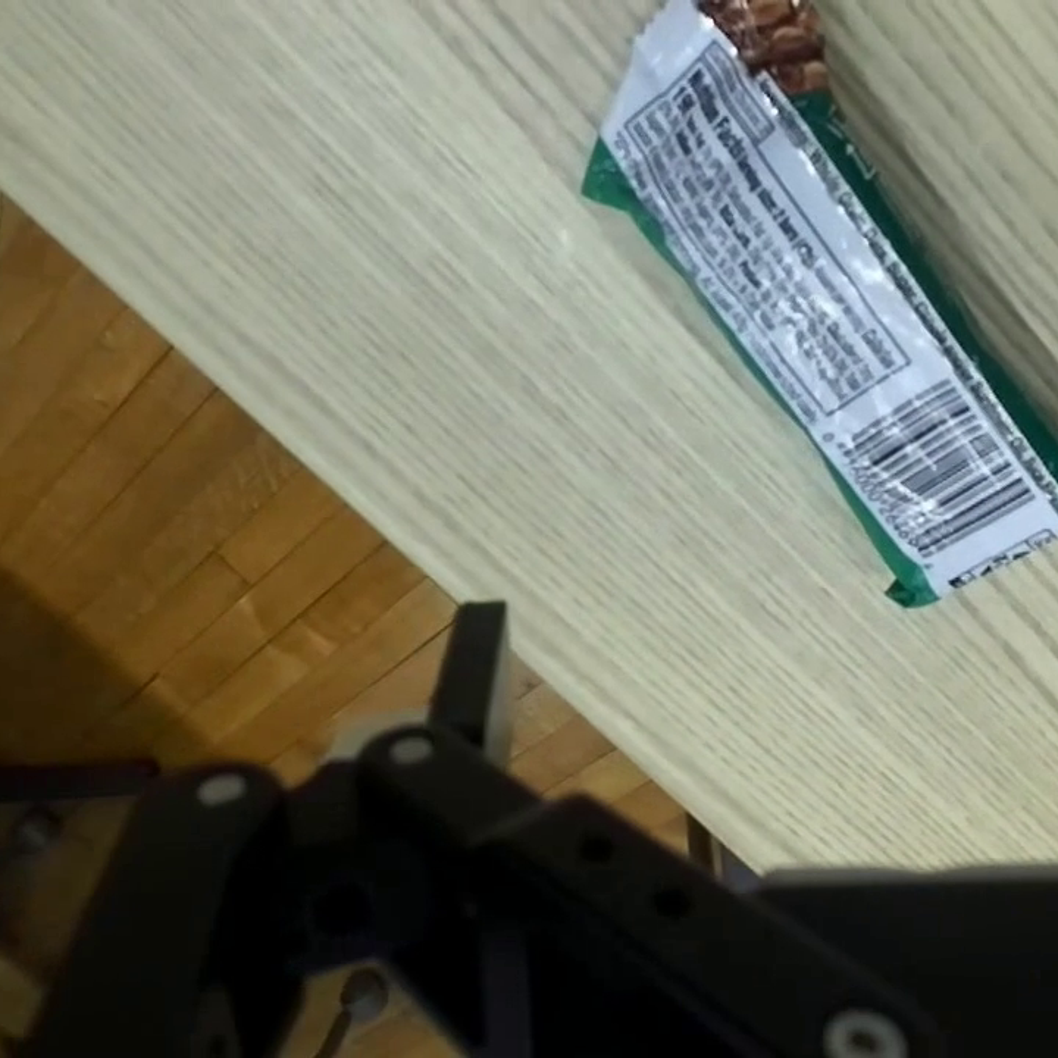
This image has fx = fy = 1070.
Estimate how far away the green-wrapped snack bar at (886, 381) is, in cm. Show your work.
Physical size: about 12.3 cm
Edge pixels: (628, 63), (1026, 555)
Apparent size = sqrt((1026 - 628)^2 + (555 - 63)^2) = 633 px
Distance from the camera = focal length * physical size / apparent size = 1070 * 12.3 / 633 = 20.8 cm
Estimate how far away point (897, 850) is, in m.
0.29
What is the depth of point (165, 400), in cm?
113.7
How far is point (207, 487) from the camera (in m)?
1.18
